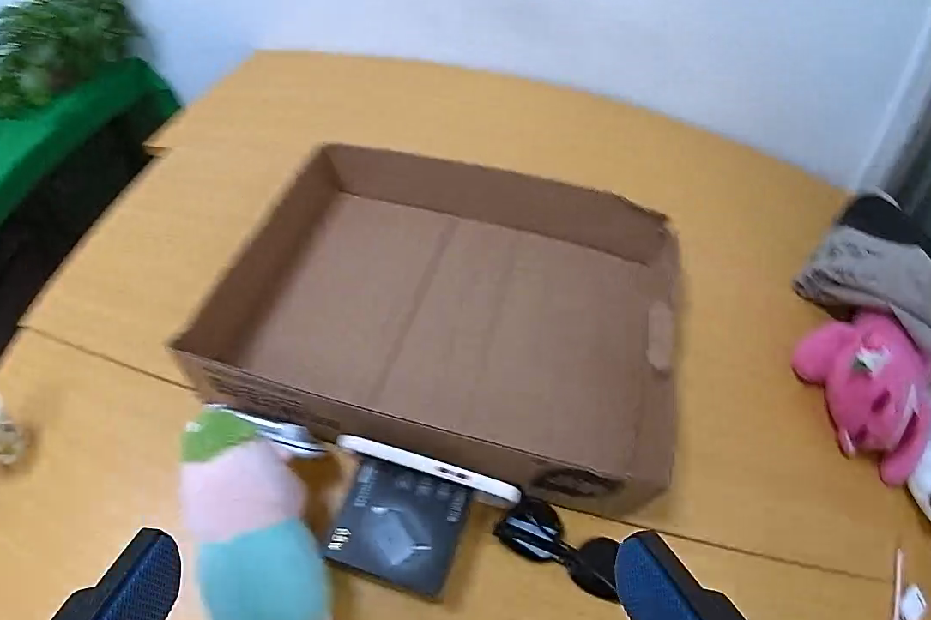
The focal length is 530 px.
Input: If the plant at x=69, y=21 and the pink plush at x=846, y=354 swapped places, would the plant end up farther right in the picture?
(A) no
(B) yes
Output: (B)
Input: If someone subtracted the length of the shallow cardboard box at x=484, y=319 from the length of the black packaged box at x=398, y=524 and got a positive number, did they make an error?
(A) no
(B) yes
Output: (B)
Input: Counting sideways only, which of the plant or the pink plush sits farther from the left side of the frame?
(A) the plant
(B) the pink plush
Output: (B)
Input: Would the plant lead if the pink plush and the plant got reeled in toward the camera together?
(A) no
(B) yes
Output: (A)
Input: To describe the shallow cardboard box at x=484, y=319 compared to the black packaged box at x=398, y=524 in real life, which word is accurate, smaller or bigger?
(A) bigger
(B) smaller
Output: (A)
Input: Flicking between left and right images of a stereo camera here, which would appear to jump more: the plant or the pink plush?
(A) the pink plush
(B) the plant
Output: (A)
